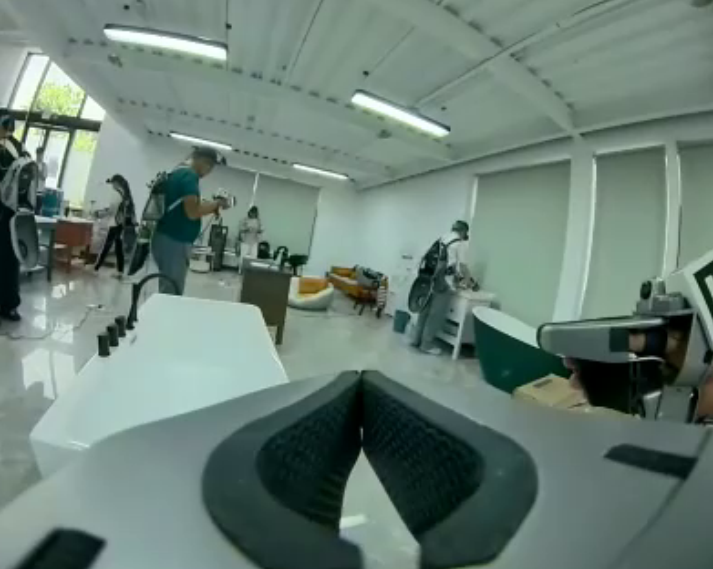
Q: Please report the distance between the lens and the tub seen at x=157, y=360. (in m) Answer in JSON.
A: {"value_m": 0.948}
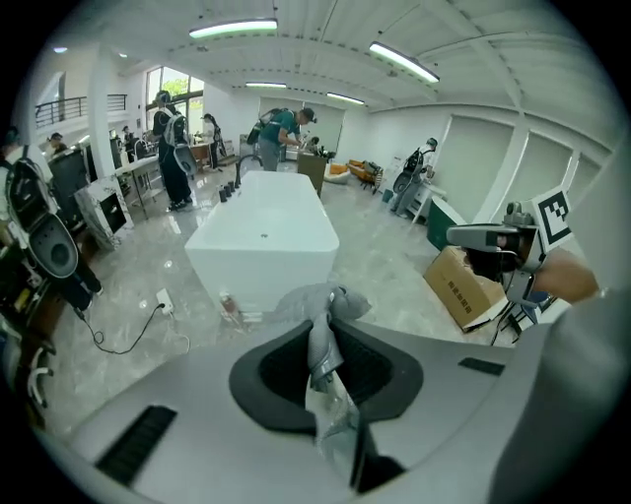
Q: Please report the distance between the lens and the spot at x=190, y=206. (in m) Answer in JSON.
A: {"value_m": 1.882}
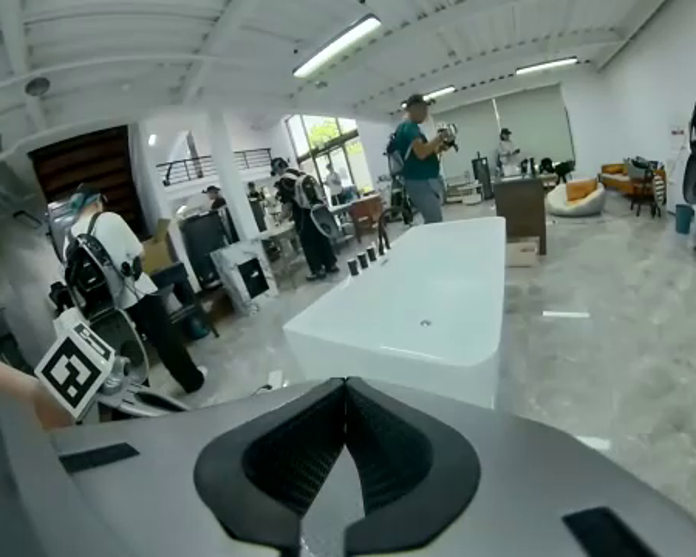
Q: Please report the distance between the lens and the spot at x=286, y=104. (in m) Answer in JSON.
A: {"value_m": 3.177}
